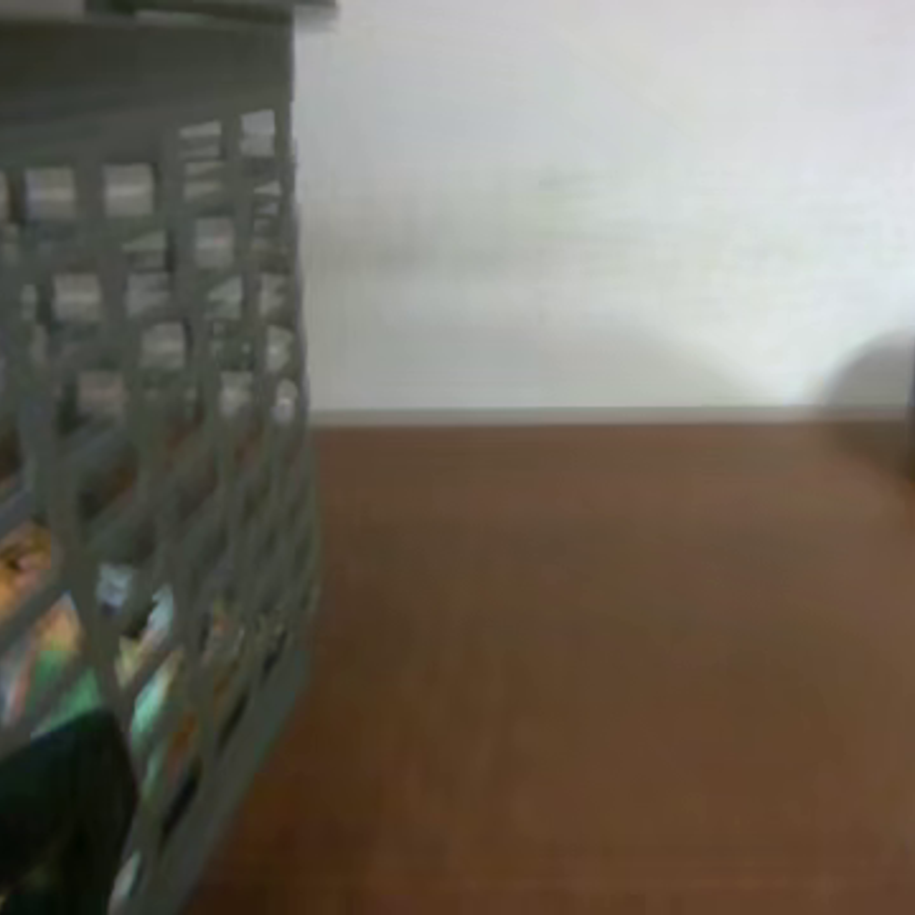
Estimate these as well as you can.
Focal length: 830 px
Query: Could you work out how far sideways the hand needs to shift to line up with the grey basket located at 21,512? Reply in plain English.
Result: The lateral offset of the grey basket located at 21,512 from the gripper fingertips is 10.5 cm to the left.
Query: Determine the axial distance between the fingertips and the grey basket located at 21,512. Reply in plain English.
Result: The fingertips would draw even with the grey basket located at 21,512 after a forward move of 7.4 cm.
